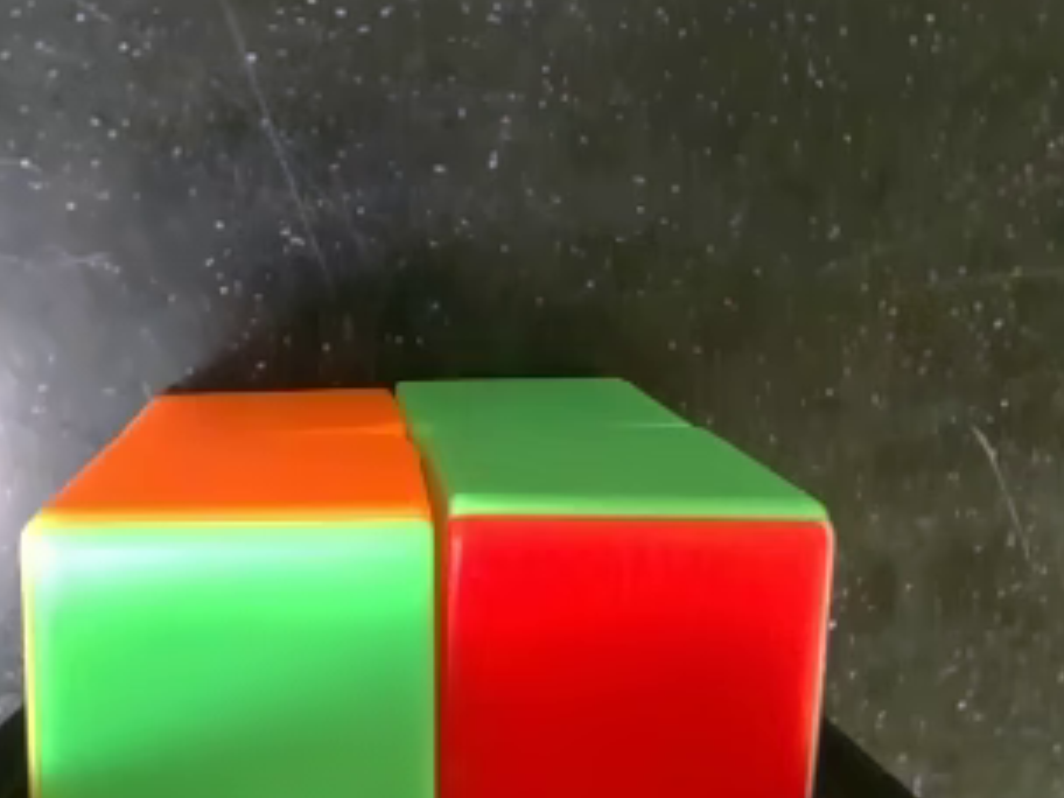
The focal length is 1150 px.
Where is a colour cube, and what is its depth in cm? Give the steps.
Pixel: (491, 537)
Edge pixels: (26, 673), (820, 673)
Span in pixels = 820 - 26 = 794 px
Actual span ≈ 5.0 cm
Distance from the camera = focal length · actual span / span in pixels = 1150 · 5.0 / 794 = 7.2 cm
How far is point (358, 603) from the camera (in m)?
0.07
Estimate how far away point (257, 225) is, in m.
0.12
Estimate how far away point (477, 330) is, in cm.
12.1
